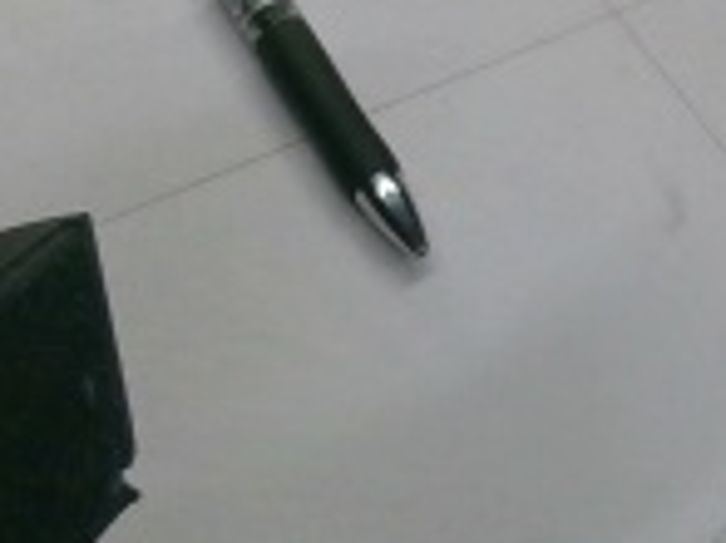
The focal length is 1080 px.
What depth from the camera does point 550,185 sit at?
0.700ft

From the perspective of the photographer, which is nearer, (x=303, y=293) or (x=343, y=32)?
(x=303, y=293)

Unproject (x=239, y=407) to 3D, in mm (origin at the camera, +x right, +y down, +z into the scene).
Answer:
(-20, 23, 188)

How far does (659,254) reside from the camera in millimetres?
207

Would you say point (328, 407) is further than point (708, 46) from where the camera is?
No

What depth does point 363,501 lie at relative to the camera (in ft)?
0.59

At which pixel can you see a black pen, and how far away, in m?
(264, 2), 0.221 m

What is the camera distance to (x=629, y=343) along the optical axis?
0.647 feet

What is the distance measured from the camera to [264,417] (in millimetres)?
187

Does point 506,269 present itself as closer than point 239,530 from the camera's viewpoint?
No

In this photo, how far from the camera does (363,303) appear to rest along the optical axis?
199 millimetres

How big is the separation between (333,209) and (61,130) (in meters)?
0.05

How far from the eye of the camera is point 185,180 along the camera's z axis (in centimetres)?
21.0

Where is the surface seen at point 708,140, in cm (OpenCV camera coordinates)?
(7.3, -2.8, 22.1)

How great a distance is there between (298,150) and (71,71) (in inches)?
1.77

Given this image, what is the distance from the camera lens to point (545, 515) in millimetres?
180

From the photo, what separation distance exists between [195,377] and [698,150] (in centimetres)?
11.2

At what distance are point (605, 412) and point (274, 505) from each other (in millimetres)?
61
